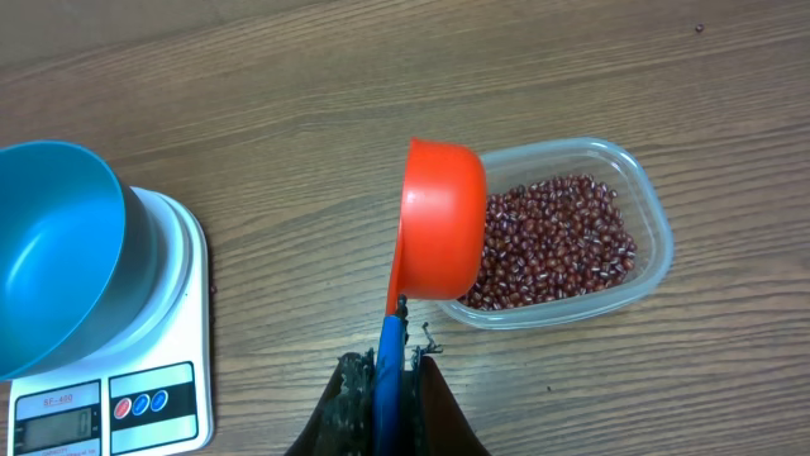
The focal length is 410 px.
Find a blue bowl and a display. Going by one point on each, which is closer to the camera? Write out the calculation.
Blue bowl: at (77, 228), depth: about 33.9 cm
Display: at (63, 428), depth: about 30.5 cm
Compare the depths: 30.5 < 33.9
Answer: display
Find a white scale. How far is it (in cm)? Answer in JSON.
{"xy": [122, 403], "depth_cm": 30.6}
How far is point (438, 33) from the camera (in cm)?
43.1
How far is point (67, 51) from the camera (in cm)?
47.5
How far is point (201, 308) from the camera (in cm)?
32.5
